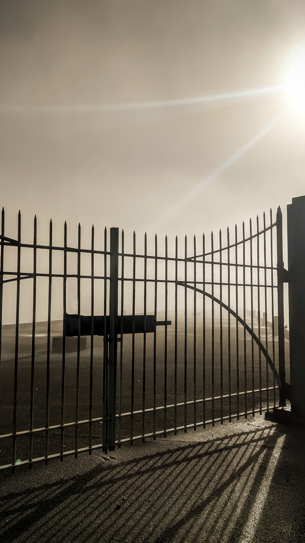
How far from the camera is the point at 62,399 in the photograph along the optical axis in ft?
14.4

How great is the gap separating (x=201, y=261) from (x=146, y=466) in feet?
10.8

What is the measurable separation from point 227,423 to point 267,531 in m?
3.14

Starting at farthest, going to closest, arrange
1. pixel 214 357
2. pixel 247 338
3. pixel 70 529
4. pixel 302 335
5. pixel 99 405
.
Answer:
pixel 247 338 > pixel 214 357 > pixel 99 405 > pixel 302 335 > pixel 70 529

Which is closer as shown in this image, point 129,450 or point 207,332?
point 129,450

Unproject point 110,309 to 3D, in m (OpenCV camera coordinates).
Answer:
(-0.63, 0.57, 5.18)

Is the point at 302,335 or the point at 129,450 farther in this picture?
the point at 302,335

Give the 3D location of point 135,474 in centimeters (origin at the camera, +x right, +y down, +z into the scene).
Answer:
(-22, 254, 436)

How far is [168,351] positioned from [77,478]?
586 inches

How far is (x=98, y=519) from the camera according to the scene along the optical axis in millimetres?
3424

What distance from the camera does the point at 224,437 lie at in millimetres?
5707

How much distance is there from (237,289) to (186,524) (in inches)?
162

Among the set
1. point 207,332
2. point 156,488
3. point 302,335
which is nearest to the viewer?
point 156,488

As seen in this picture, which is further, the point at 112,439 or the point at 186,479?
the point at 112,439

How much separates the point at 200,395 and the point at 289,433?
3144 millimetres

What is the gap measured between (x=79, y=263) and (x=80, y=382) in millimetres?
6732

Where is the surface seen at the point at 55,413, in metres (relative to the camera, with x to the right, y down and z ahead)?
(-2.03, 2.96, 7.30)

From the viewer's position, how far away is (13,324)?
48.2m

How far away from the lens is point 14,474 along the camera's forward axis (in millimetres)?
4367

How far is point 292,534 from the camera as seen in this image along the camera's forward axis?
3.30 m

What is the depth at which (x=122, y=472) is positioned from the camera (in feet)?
14.5

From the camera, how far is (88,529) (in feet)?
10.8

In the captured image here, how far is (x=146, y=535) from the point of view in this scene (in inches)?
126
